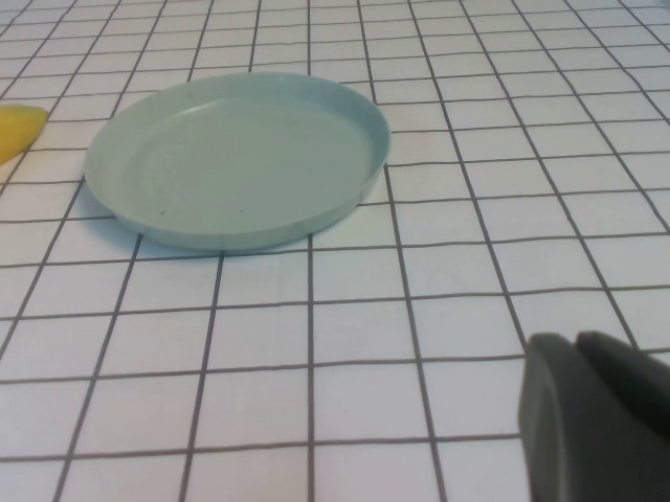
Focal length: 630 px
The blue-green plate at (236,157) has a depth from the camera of 430 mm.
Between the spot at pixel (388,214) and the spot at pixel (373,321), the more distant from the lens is the spot at pixel (388,214).
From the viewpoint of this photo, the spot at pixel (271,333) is 316 mm away.
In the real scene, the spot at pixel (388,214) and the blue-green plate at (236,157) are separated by 118 mm, point to point.
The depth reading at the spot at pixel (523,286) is 335 mm.
